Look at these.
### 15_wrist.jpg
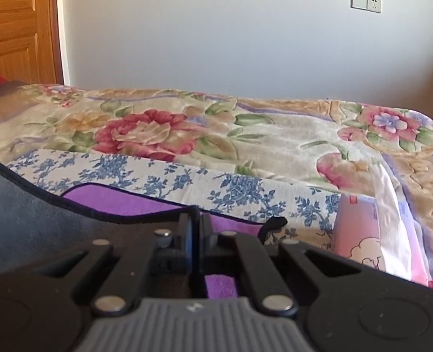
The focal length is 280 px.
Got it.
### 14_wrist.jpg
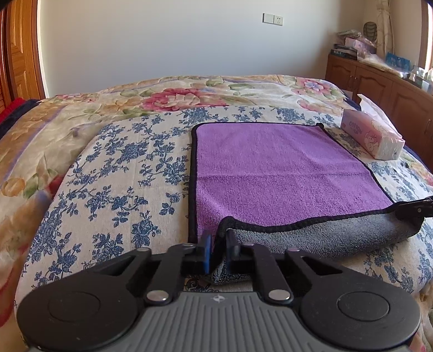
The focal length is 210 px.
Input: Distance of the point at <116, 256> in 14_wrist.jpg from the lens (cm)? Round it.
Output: 16 cm
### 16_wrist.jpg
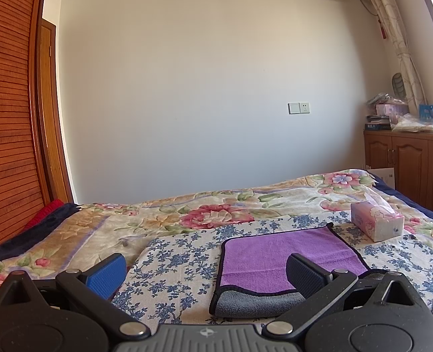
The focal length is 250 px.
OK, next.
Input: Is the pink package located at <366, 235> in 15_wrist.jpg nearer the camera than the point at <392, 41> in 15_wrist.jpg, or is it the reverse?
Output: the pink package located at <366, 235> in 15_wrist.jpg
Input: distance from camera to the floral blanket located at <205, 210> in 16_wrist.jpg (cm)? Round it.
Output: 95 cm
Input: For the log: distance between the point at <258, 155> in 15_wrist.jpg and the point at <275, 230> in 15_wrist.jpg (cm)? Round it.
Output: 24 cm
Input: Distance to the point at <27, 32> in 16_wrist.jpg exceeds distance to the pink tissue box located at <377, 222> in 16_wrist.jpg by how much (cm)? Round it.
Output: 25 cm
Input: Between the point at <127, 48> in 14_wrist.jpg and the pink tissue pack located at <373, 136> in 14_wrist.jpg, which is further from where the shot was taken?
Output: the point at <127, 48> in 14_wrist.jpg
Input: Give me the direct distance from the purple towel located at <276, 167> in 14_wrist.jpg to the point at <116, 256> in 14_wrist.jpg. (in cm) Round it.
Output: 22 cm
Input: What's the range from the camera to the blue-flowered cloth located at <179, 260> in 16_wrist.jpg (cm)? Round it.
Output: 54 cm
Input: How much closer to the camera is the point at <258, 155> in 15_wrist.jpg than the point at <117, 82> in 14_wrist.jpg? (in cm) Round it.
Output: 82 cm
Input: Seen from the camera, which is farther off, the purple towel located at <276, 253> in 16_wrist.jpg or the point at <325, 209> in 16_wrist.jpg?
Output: the point at <325, 209> in 16_wrist.jpg
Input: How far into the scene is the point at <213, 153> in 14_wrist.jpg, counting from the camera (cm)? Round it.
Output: 30 cm
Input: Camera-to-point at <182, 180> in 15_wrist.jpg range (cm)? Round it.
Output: 42 cm
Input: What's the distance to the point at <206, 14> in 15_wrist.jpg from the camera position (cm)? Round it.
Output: 136 cm
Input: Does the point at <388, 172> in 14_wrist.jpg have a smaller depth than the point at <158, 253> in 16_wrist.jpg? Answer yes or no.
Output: yes
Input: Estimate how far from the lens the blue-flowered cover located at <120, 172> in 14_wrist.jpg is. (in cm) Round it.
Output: 26 cm
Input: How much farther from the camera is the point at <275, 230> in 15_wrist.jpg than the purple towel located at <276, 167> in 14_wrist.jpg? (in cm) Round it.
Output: 6 cm
